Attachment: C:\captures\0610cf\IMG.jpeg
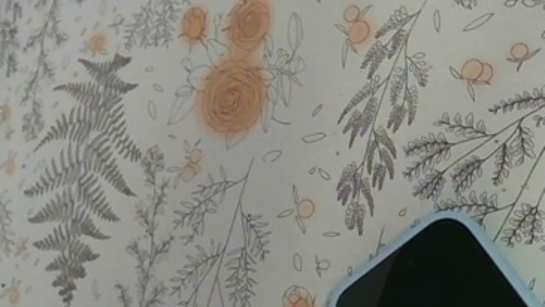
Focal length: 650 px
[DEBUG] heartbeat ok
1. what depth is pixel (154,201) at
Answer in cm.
36 centimeters
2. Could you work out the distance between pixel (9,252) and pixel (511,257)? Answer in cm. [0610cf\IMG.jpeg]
32 centimeters
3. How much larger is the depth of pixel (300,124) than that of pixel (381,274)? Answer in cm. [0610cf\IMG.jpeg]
5 centimeters
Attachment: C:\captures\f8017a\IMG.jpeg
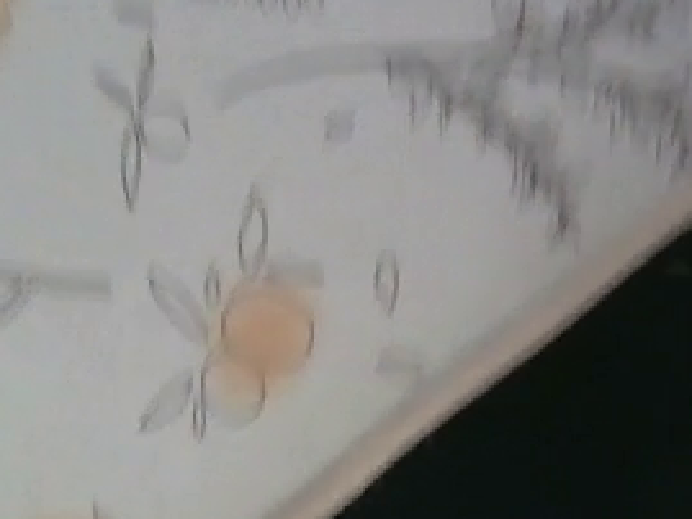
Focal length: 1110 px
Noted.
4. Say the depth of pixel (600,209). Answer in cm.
15 centimeters
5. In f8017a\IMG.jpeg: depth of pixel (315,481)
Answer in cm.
16 centimeters
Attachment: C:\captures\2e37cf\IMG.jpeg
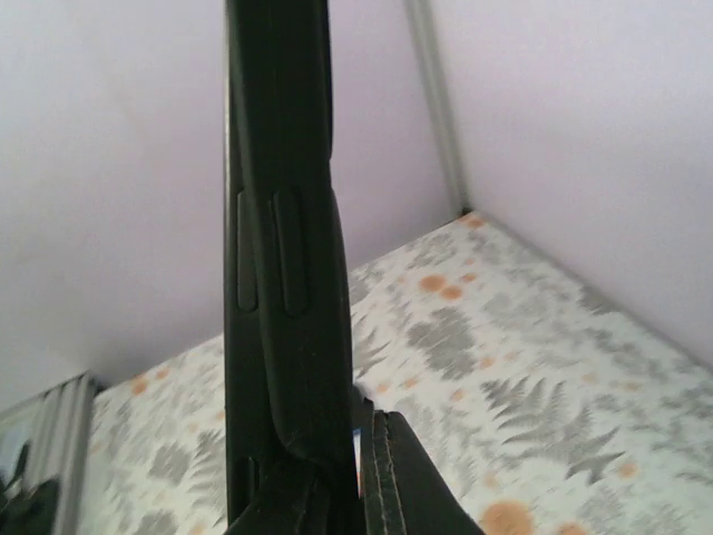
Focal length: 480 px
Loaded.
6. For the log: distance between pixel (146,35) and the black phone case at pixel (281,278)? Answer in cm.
67 centimeters
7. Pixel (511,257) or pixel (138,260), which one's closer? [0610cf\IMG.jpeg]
pixel (511,257)
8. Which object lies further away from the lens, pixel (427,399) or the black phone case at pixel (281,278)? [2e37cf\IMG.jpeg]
pixel (427,399)
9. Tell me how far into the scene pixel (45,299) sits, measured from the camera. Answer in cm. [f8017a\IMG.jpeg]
16 centimeters
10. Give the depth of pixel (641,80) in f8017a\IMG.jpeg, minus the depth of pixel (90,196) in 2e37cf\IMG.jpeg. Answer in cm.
-53 centimeters
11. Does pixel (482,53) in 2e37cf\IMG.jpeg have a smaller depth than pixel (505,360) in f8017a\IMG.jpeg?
no
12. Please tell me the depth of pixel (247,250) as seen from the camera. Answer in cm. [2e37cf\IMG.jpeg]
7 centimeters
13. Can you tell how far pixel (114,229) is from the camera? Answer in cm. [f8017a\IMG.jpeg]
16 centimeters
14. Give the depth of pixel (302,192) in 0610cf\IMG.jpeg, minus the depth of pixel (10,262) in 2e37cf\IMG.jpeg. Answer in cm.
-37 centimeters
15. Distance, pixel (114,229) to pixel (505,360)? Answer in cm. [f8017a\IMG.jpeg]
6 centimeters
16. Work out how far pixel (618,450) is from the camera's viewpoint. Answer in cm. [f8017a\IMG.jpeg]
15 centimeters
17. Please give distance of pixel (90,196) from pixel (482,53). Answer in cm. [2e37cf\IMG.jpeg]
58 centimeters
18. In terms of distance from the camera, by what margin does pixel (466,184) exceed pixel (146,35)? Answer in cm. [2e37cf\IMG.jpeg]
25 centimeters
